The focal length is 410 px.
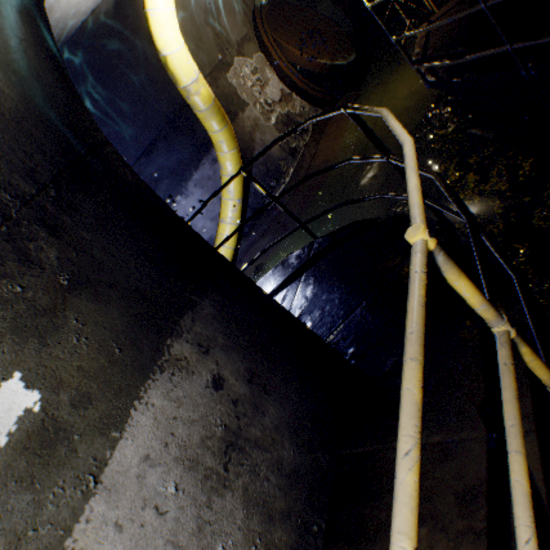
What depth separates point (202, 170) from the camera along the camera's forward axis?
814 cm

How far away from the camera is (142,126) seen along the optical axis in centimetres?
748

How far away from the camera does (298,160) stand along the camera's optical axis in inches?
366

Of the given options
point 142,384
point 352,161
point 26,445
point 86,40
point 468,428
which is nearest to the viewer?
point 26,445

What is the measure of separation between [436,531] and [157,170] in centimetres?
740

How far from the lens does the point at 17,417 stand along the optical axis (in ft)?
5.11

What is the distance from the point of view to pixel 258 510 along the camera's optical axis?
6.95 ft

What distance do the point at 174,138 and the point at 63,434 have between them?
7026mm

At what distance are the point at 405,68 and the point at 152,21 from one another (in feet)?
22.2

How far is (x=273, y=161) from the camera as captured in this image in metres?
8.82

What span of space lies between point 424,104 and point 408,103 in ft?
2.30

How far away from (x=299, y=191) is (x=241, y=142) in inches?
61.1

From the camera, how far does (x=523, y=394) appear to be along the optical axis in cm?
199

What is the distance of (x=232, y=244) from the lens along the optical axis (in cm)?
813

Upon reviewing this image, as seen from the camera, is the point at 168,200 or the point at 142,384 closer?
the point at 142,384

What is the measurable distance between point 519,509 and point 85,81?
7409 mm

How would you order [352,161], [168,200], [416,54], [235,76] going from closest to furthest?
[352,161]
[416,54]
[168,200]
[235,76]

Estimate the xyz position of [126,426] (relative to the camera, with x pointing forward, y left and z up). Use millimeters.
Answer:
(1830, 659, -677)

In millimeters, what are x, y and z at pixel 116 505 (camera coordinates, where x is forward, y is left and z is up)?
(1690, 652, -950)

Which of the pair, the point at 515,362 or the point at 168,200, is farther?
the point at 168,200

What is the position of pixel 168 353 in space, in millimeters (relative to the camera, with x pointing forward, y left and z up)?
(2099, 544, -401)

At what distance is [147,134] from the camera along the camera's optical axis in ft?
24.9
